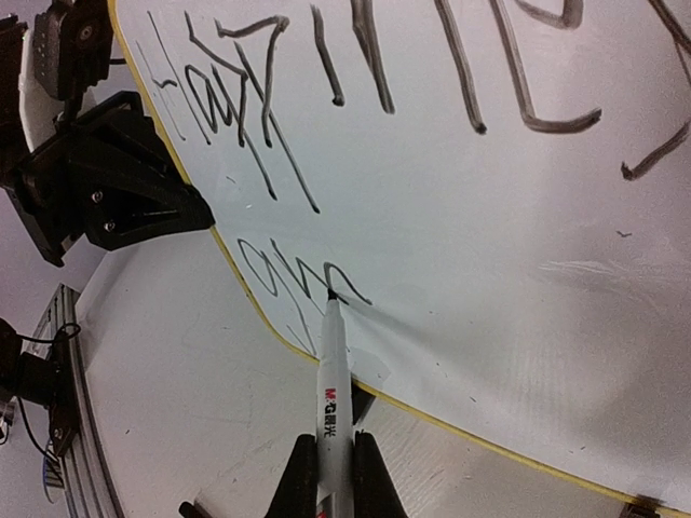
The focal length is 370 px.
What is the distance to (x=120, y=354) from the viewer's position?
1.189 feet

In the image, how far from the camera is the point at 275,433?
22.0cm

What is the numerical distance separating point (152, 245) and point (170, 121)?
13.30 inches

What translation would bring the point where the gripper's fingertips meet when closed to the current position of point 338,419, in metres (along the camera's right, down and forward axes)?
(-0.002, -0.008, 0.001)

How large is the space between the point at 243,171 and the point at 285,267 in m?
0.045

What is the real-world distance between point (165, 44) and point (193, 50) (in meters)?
0.019

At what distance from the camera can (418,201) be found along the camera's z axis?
0.082m

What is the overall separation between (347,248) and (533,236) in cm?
5.9

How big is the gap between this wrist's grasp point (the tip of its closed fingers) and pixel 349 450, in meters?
0.007

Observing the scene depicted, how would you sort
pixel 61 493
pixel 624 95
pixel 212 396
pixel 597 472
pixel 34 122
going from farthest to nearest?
1. pixel 61 493
2. pixel 212 396
3. pixel 34 122
4. pixel 597 472
5. pixel 624 95

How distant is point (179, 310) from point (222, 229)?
0.201 metres

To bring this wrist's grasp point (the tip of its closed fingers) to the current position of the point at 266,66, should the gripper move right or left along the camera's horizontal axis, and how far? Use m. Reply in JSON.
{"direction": "left", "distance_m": 0.020}

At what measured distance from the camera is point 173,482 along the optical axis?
0.793 ft

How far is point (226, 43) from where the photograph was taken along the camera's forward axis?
0.086 meters

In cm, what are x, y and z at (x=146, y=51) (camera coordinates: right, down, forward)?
(-7.3, -8.0, 11.4)

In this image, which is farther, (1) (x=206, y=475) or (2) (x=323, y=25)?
(1) (x=206, y=475)

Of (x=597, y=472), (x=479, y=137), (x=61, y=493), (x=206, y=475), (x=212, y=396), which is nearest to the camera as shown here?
(x=479, y=137)

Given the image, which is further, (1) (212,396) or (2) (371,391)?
(1) (212,396)

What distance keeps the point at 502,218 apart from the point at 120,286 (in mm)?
486

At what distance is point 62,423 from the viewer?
1.112 feet

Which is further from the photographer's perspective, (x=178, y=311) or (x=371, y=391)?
(x=178, y=311)

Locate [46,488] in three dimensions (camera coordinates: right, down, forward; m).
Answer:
(-0.378, 0.297, 0.318)

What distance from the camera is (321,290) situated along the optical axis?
14.4 cm

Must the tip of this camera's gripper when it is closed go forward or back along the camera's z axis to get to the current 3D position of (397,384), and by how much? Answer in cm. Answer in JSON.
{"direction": "forward", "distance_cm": 6.2}

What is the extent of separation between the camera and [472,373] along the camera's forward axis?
0.113m

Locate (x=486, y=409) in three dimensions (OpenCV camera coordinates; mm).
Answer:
(54, 54, 121)

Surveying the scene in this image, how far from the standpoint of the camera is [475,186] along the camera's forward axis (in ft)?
0.227
